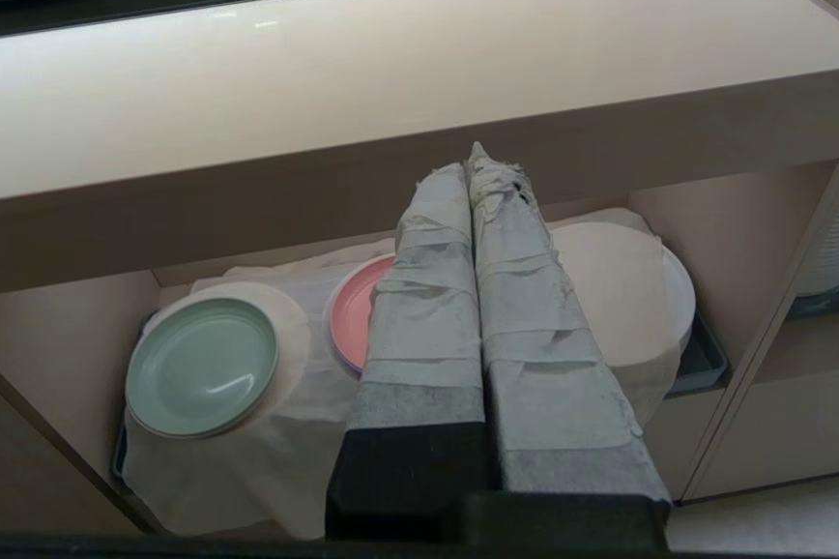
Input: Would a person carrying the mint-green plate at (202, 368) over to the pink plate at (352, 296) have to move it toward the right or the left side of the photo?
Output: Right
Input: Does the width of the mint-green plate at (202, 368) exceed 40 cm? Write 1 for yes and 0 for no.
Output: 0
